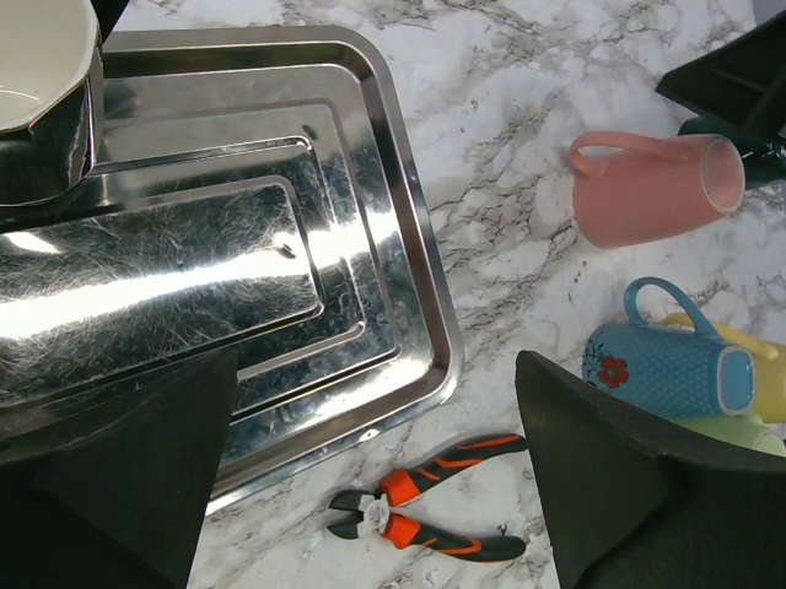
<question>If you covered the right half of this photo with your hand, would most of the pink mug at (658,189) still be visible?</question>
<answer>no</answer>
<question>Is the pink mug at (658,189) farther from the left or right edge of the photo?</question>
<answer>left</answer>
